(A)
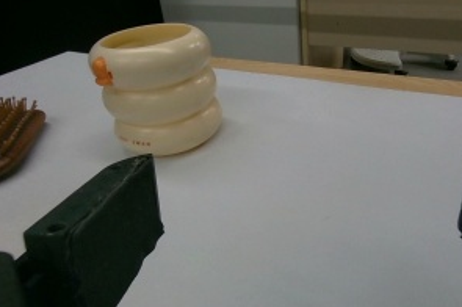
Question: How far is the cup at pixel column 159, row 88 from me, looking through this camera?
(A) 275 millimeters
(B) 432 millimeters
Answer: (A)

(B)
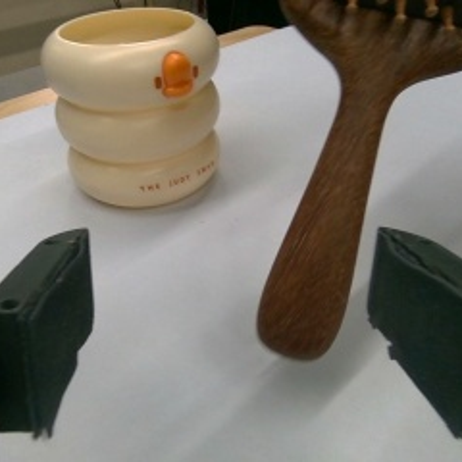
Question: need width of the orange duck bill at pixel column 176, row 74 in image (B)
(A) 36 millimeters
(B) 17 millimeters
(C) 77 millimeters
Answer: (B)

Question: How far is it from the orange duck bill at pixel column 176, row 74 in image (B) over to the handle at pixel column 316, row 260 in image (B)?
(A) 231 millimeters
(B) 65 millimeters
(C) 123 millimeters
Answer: (C)

